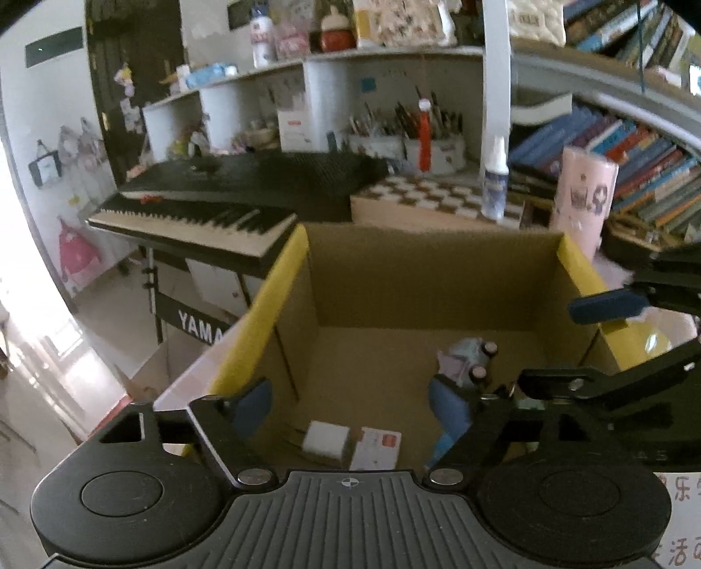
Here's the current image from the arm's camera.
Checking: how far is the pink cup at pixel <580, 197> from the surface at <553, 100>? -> 21.6 centimeters
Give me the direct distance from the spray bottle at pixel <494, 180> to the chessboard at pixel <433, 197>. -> 12.4 centimeters
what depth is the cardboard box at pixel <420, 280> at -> 29.8 centimeters
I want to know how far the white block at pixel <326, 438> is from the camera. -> 21.9 centimeters
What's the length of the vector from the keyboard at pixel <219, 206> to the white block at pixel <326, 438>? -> 57.6 centimeters
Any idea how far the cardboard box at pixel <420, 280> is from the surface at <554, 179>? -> 43.9 centimeters
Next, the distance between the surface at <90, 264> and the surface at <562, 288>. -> 261.5 centimeters
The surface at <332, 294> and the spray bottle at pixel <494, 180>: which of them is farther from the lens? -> the spray bottle at pixel <494, 180>
